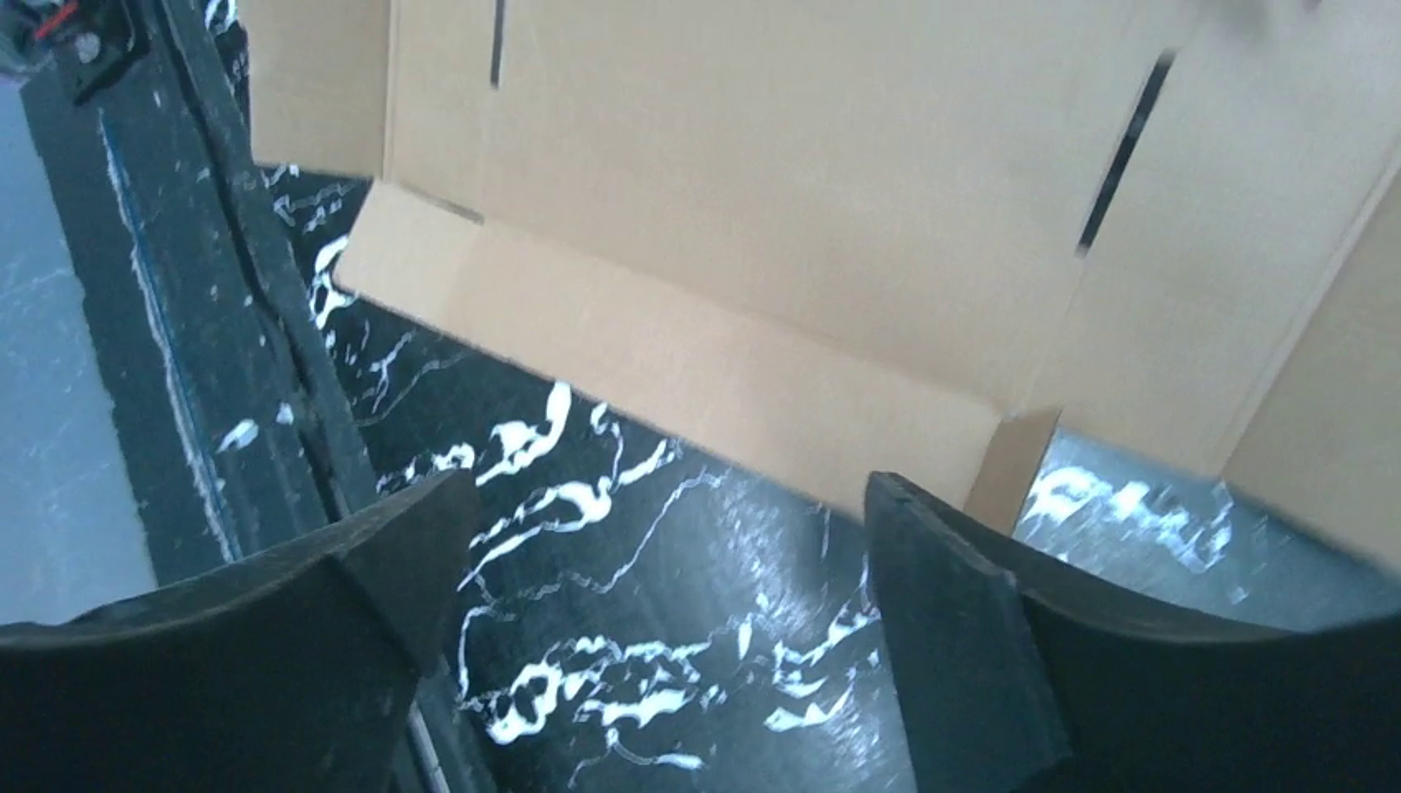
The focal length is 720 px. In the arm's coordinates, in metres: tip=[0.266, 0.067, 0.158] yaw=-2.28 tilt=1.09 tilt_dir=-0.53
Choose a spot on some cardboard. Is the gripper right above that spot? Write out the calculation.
Cardboard: at (780, 185)
Where the gripper would land: (790, 513)
Offset right in the image ≈ 0.004 m
Offset up in the image ≈ 0.129 m
Image right, in the arm's axes = (cos(yaw), sin(yaw)) = (cos(-2.28), sin(-2.28)) = (-0.651, -0.759)
Image up, in the arm's axes = (-sin(yaw), cos(yaw)) = (0.759, -0.651)
Move = offset right × image right + offset up × image up = 0.004 × (-0.651, -0.759) + 0.129 × (0.759, -0.651) = (0.095, -0.087) m
Goal = tip + move = (0.266, 0.067) + (0.095, -0.087) = (0.361, -0.020) m
Distance to move = √(0.095² + (-0.087)²) = 0.129 m
Lined up (within 0.02 m)? 0.129 ≥ 0.02, so no
